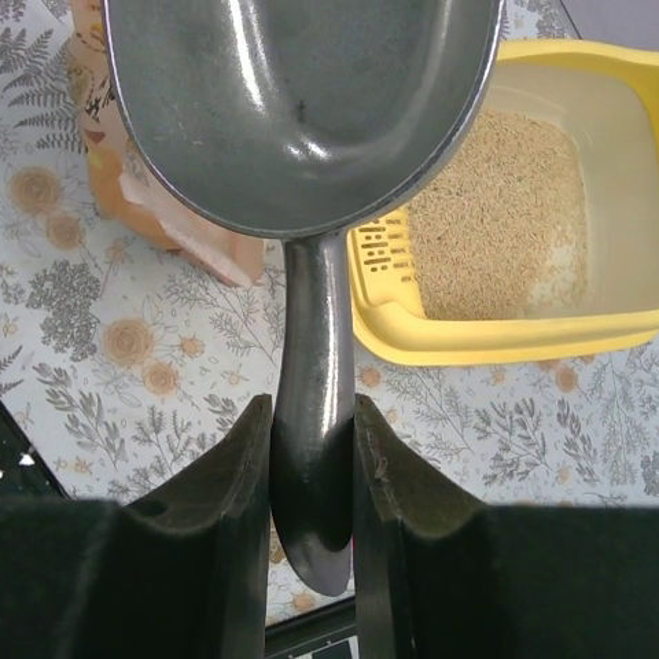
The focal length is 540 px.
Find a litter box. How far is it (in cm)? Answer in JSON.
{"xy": [632, 106], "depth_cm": 53.0}
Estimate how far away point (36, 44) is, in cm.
45.2
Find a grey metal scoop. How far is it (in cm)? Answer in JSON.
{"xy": [290, 117], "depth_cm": 11.9}
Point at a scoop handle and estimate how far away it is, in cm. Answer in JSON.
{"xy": [312, 431], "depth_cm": 12.0}
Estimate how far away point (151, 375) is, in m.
0.471
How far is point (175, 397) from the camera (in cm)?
47.7
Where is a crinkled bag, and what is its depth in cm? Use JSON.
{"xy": [125, 188], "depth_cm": 28.7}
